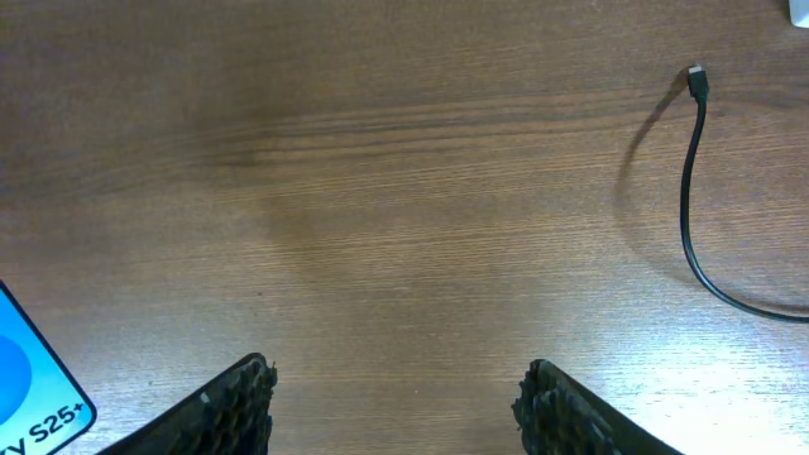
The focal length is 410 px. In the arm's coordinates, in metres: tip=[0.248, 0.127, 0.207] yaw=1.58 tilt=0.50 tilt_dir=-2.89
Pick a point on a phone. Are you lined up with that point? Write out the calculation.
Phone: at (46, 406)
Where the gripper would land: (439, 287)
Error right in the image ≈ -0.206 m
Error up in the image ≈ -0.055 m
Image right, in the arm's axes = (cos(yaw), sin(yaw)) = (cos(1.58), sin(1.58)) = (-0.009, 1.000)
Image up, in the arm's axes = (-sin(yaw), cos(yaw)) = (-1.000, -0.009)
Move = error right · image right + error up · image up = -0.206 · (-0.009, 1.000) + (-0.055) · (-1.000, -0.009) = (0.057, -0.206) m
Target = tip + move = (0.248, 0.127) + (0.057, -0.206) = (0.305, -0.079) m
Length of the move = √(0.057² + (-0.206)²) = 0.214 m
Lined up (within 0.02 m)? 0.214 ≥ 0.02, so no
